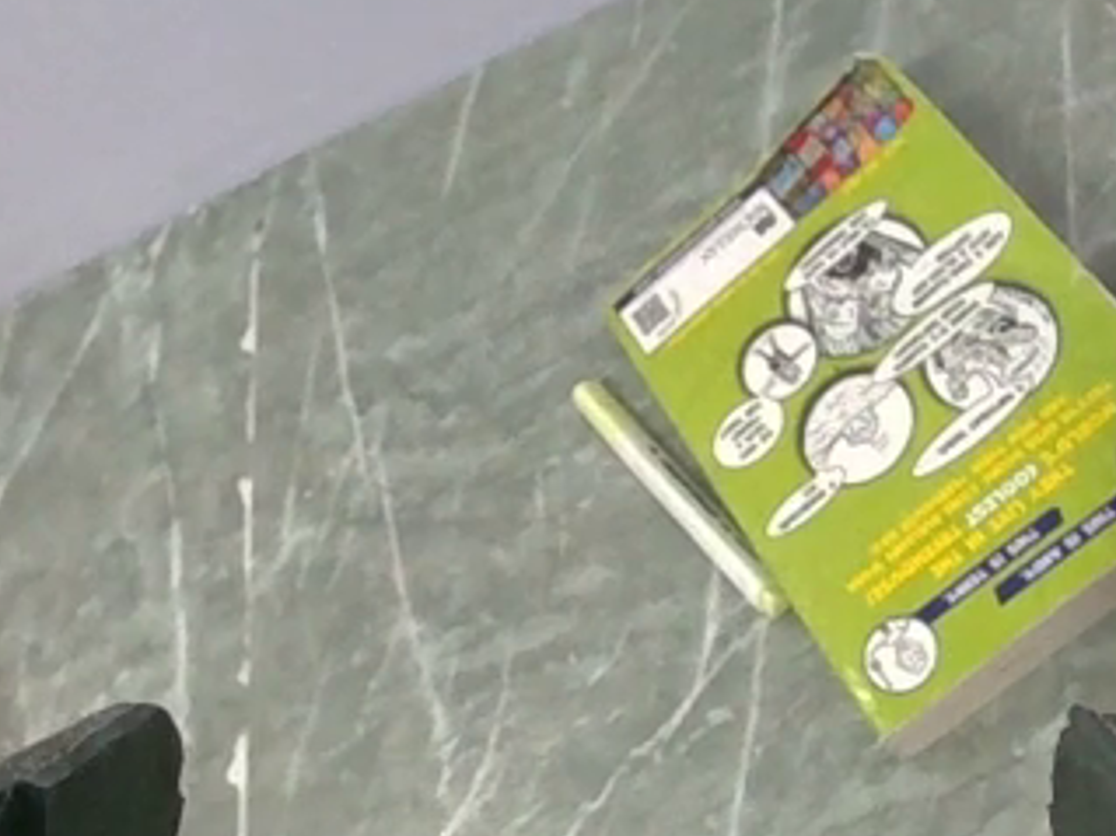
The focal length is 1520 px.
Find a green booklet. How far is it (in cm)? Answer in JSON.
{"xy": [897, 365], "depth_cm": 46.9}
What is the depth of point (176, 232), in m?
0.717
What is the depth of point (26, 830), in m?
0.116
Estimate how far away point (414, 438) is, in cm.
59.5
